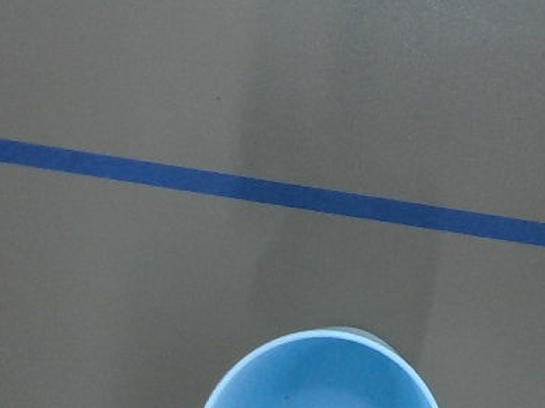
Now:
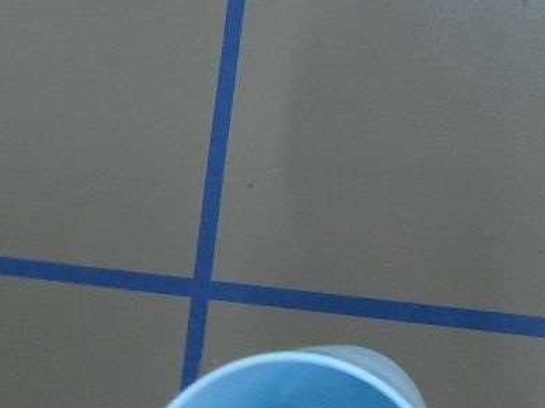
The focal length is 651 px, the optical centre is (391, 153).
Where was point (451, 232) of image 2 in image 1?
[120, 71]
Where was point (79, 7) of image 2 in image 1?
out of view
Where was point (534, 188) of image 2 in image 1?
[219, 28]
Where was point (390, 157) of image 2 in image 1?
out of view
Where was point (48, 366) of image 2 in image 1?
out of view
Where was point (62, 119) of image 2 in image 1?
out of view
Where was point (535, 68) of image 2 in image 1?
out of view
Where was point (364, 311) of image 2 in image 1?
[11, 156]
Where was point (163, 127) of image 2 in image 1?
out of view
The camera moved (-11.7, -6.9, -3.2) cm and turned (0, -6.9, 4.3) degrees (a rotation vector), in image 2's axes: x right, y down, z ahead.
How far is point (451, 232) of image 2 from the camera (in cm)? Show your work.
Same point in image 1: (120, 71)
Lens distortion: small
Without the rotation = (120, 71) rotated by (0, 6.9, -4.3) degrees = (203, 91)
Disparity in x = 203 - 451 = -248 px
Pixels from centre = 203 - 391 = -188 px
Depth = (focal length * move right - pixels from centre * move ahead) / disparity = (651 * (-11.7) - (-188) * (-3.2)) / (-248) = (-7616.7 - 601.6) / (-248) = -8218.3 / (-248) = 33.1 cm
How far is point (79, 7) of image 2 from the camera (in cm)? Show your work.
Same point in image 1: out of view, so can't triangulate
Depth by eye ≈ 36.9 cm
